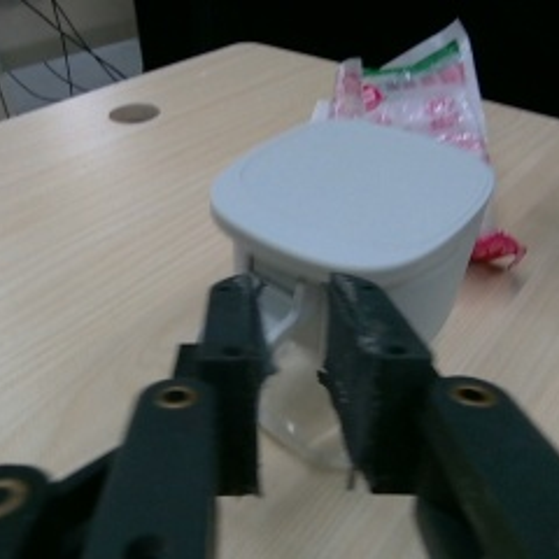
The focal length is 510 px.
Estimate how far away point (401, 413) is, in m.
0.08
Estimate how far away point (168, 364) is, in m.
0.25
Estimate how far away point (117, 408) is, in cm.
23.0
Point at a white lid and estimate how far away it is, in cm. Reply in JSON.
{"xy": [352, 194], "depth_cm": 15.3}
